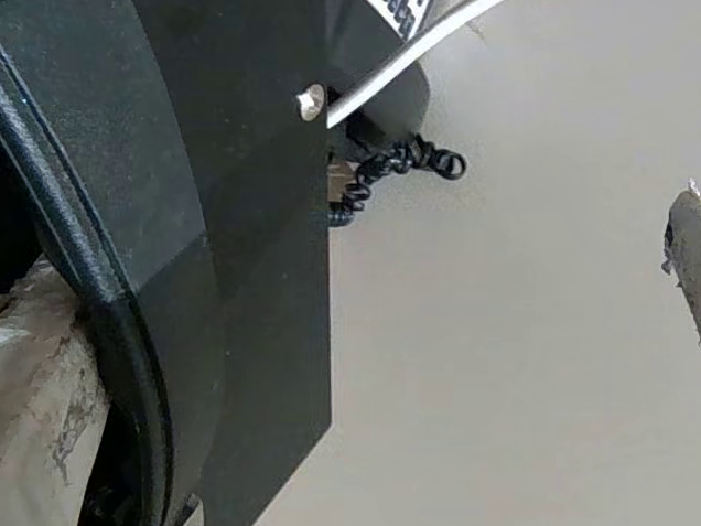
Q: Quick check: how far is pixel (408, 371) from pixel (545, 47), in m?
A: 0.211m
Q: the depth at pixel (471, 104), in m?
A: 0.439m
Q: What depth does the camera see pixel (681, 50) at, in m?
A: 0.393m
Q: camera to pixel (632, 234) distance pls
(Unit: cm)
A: 39.3cm
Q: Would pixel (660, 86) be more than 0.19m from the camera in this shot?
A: yes
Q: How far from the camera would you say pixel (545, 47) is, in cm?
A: 42.5cm
